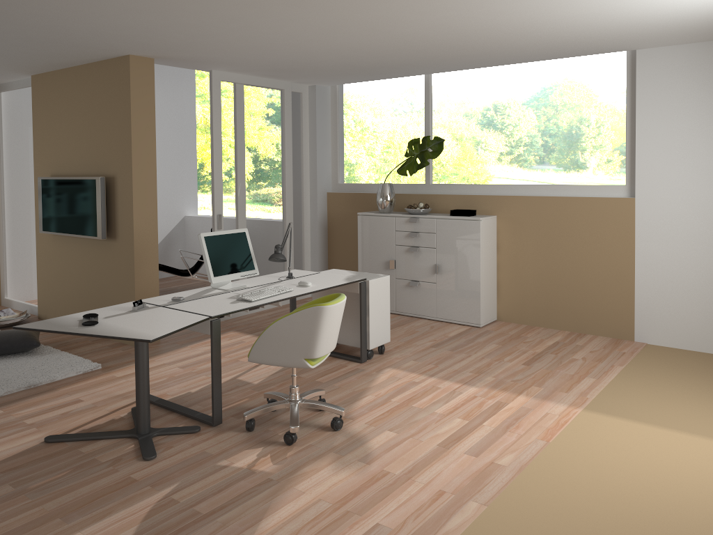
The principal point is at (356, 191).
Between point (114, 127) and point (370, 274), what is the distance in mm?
2704

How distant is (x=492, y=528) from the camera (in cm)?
270

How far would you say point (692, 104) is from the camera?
522 cm

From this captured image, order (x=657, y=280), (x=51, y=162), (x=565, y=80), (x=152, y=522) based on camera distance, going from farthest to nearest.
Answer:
1. (x=51, y=162)
2. (x=565, y=80)
3. (x=657, y=280)
4. (x=152, y=522)

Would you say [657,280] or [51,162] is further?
[51,162]

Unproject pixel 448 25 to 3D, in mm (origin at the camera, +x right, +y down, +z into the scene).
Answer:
(673, -1212, 4470)

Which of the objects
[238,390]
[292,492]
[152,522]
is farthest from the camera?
[238,390]

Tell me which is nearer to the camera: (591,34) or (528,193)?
(591,34)

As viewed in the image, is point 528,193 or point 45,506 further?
point 528,193

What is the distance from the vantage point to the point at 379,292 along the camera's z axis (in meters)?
5.13

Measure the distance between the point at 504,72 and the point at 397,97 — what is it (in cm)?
134

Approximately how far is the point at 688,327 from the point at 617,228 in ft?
3.33

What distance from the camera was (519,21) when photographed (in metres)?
4.36

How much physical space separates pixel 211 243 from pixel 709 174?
162 inches

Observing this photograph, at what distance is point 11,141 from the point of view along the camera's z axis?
7.08 m

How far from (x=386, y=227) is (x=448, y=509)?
13.2ft

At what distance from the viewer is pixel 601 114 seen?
227 inches

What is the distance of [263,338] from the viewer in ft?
12.0

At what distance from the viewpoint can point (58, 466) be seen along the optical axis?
130 inches

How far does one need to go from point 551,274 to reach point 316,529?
13.0 feet

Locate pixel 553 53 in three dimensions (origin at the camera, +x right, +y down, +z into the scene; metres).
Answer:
(1.81, -1.26, 5.63)

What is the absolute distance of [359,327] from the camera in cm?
509

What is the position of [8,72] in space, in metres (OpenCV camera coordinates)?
(-3.62, -1.24, 6.37)
